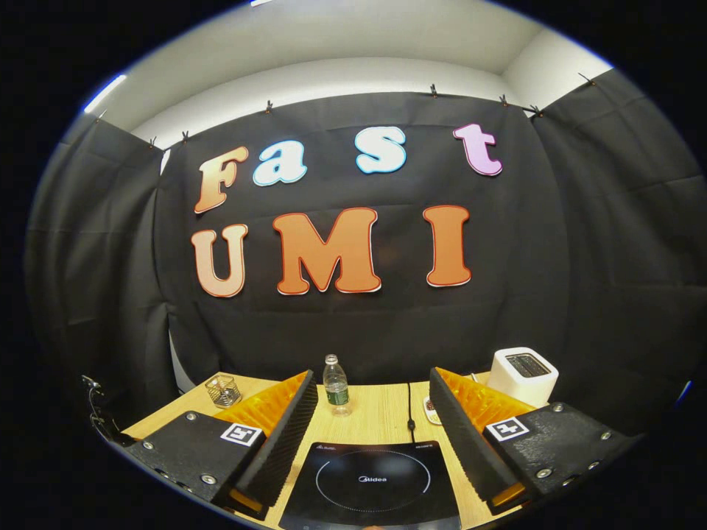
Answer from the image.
Input: How far does the surface at (171, 213) lie from the point of view of this shot? A rough figure will do.
Output: 0.91m
Input: The surface at (283, 256) to the surface at (413, 291), how far? A rough figure will do.
Output: 0.49m
Input: The surface at (353, 444) is how far from the camera? A rough figure will do.
Output: 0.42m
Input: Check whether the distance from the camera to the surface at (201, 340) exceeds 0.4m.
Output: yes
Input: Distance of the surface at (361, 265) from the lens? A rough figure will do.
Output: 0.82m
